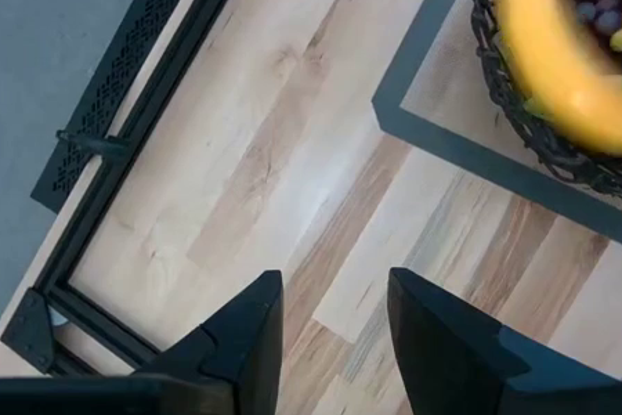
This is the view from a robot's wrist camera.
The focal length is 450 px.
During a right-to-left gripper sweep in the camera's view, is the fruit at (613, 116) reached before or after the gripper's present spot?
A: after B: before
B
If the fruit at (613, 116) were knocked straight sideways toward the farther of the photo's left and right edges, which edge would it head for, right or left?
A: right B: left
B
